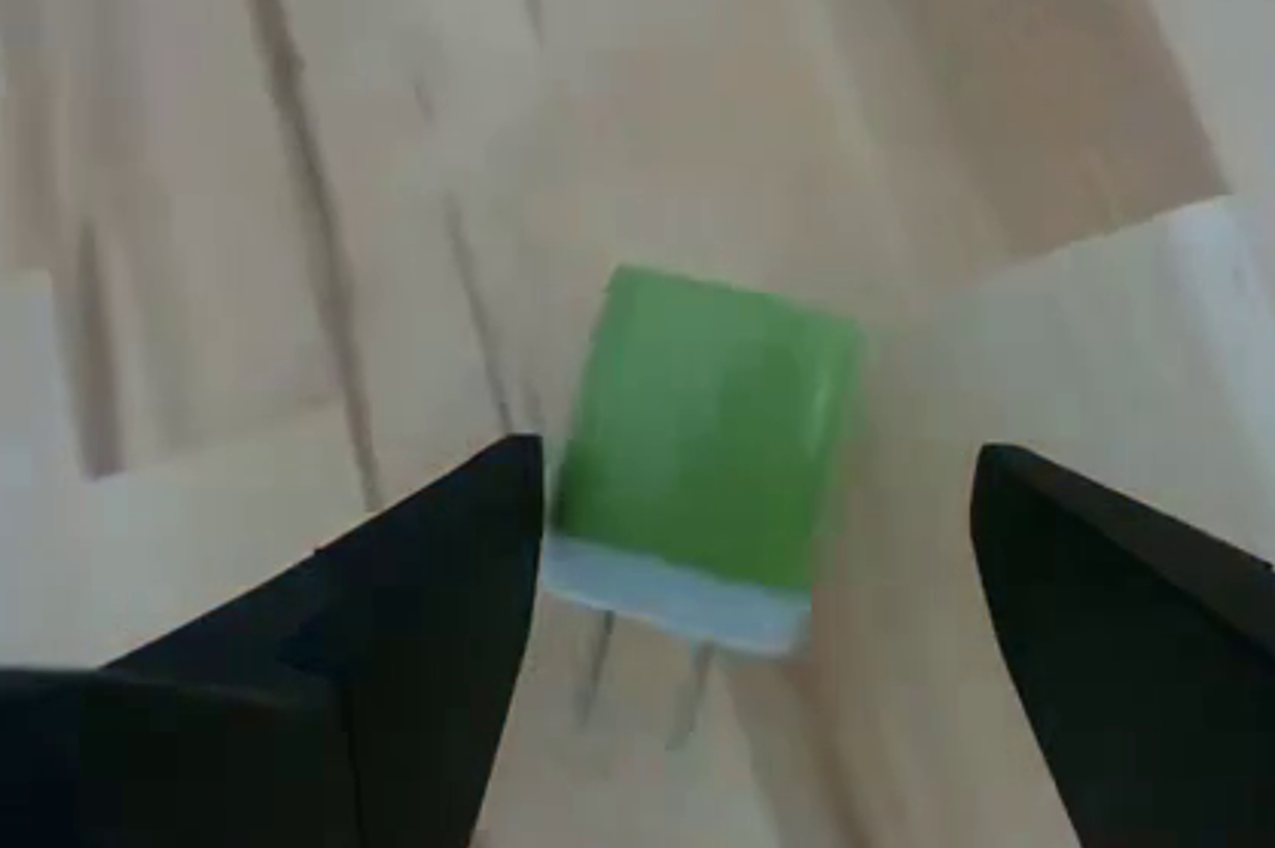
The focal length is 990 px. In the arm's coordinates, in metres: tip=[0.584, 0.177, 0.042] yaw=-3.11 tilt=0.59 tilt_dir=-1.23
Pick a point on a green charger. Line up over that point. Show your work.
Green charger: pixel (703, 456)
Going straight down, the gripper lands at: (764, 487)
Error right in the picture ≈ -0.005 m
Error up in the picture ≈ 0.003 m
Picture right, in the arm's axes = (cos(yaw), sin(yaw)) = (cos(-3.11), sin(-3.11)) = (-1.000, -0.032)
Picture up, in the arm's axes = (-sin(yaw), cos(yaw)) = (0.032, -1.000)
Move = error right × picture right + error up × picture up = -0.005 × (-1.000, -0.032) + 0.003 × (0.032, -1.000) = (0.005, -0.003) m
New position = tip + move = (0.584, 0.177) + (0.005, -0.003) = (0.589, 0.174) m
Length of the move = √(0.005² + (-0.003)²) = 0.006 m
Lined up already (within 0.02 m)? 0.006 < 0.02, so yes
